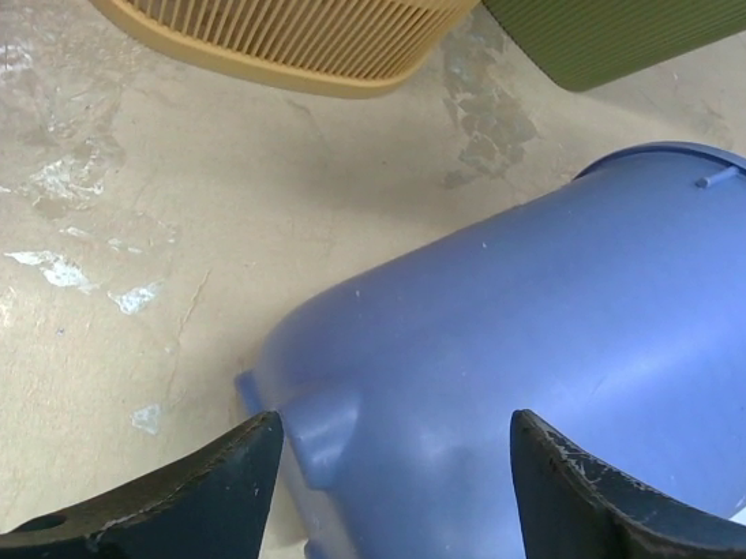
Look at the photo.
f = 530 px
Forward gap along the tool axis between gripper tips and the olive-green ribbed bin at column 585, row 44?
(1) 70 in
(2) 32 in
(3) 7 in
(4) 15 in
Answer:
(4)
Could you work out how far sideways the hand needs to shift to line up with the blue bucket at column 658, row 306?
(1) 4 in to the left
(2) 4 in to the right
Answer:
(2)
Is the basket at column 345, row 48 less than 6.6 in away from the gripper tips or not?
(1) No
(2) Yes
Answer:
(1)
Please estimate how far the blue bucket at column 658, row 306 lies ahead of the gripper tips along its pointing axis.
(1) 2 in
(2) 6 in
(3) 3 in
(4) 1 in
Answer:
(3)
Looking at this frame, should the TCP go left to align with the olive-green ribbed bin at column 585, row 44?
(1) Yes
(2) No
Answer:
(2)
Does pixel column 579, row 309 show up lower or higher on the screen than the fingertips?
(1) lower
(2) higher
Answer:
(2)
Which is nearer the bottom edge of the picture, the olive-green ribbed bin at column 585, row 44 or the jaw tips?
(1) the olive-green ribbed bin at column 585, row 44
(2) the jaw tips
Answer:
(2)
